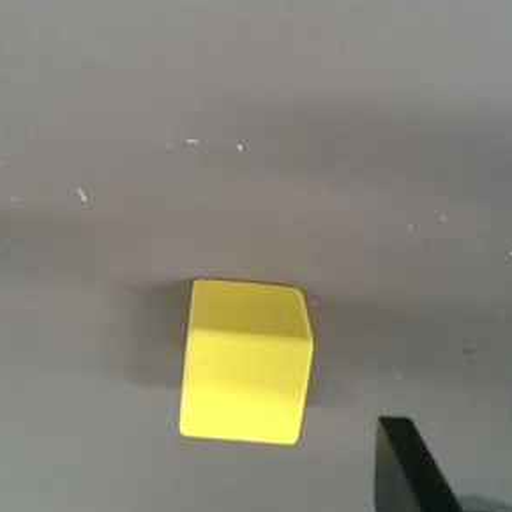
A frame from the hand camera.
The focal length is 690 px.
Input: Would you mind estimating how wide the block is?
Output: Close to 5.0 centimetres.
Input: Distance of the block from the lens?
Output: Somewhere near 26.8 centimetres.
